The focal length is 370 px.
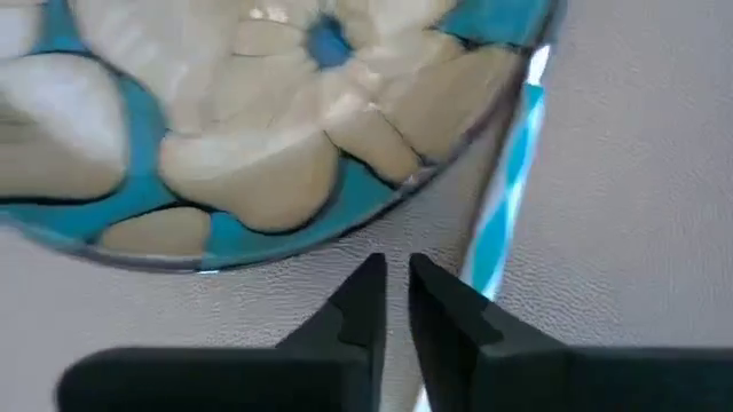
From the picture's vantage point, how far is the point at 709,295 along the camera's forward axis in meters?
0.118

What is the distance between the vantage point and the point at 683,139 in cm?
11.7

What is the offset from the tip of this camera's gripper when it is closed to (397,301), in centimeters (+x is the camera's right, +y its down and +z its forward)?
(0.1, 1.4, 1.6)

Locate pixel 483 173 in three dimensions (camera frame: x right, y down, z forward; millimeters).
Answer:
(39, -11, 123)

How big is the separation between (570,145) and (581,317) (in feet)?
0.185

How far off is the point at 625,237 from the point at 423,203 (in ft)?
0.218

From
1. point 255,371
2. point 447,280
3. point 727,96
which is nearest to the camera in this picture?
point 255,371

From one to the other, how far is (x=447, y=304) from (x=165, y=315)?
0.107 m

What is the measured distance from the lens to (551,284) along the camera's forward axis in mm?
122

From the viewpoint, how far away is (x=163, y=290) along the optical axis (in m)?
0.132

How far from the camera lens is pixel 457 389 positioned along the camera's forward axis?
0.071 meters

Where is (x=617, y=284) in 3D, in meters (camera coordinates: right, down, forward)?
(0.082, 0.026, 0.120)

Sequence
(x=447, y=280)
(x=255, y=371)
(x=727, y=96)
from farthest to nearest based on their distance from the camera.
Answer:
1. (x=727, y=96)
2. (x=447, y=280)
3. (x=255, y=371)

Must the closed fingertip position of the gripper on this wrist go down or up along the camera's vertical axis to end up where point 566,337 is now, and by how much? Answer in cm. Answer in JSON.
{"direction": "down", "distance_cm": 2.5}

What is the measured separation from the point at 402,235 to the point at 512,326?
6.4cm

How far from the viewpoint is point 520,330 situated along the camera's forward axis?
0.202 feet

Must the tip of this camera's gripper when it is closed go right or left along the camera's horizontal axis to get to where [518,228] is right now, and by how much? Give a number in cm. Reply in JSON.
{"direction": "right", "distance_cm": 4.0}

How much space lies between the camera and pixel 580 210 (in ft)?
0.395

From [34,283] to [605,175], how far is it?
20.3 cm

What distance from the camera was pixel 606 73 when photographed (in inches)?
4.67

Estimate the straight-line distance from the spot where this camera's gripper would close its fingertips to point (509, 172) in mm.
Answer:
49

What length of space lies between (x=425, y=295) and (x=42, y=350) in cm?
14.5

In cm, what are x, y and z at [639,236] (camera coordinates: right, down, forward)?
(8.9, 1.0, 11.9)

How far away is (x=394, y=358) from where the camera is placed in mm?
126

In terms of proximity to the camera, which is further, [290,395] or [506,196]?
[506,196]

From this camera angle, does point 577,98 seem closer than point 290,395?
No
